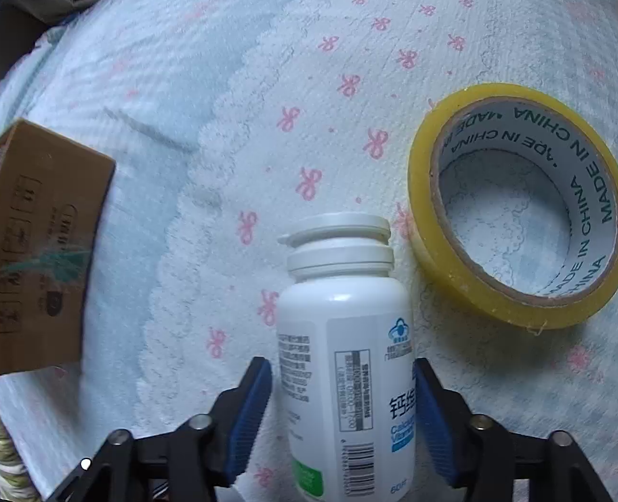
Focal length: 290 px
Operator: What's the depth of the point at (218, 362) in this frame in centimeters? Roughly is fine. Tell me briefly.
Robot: Its depth is about 13 centimeters.
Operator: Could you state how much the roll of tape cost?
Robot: The price of the roll of tape cannot be determined from this photo.
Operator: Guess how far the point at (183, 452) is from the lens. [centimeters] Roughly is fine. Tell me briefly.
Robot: 6 centimeters.
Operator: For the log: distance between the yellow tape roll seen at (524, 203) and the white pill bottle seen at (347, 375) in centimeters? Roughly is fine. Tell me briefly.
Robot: About 11 centimeters apart.
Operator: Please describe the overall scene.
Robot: A white bottle with a printed label lies between two black and blue gripper fingers at the bottom of the view. A roll of yellowish tape is to its right, and a brown cardboard box is at the left edge. They rest on a pale fabric patterned with pink bows, lace-like bands and light blue areas.
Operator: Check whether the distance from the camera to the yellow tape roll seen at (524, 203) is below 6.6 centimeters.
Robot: No.
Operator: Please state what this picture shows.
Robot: The picture shows a gripper positioned around a white labelled bottle on patterned fabric, with a roll of tape and a cardboard box nearby.
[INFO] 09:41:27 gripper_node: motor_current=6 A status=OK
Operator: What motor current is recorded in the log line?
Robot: The recorded motor current is 6 A.
